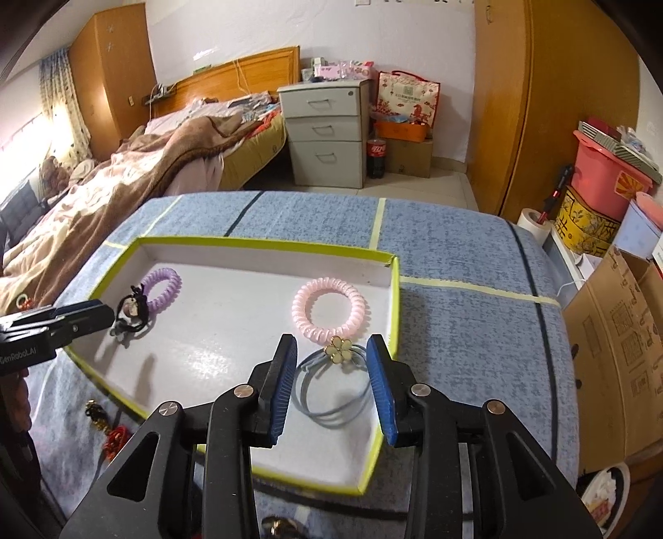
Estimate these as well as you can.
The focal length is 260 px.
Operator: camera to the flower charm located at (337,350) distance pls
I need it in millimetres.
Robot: 147 millimetres.
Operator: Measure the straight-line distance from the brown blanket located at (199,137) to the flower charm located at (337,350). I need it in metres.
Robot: Somewhere around 0.923 metres.
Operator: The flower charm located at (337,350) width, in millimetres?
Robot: That'd be about 16 millimetres.
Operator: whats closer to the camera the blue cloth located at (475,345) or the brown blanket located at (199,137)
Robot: It looks like the blue cloth is nearer.
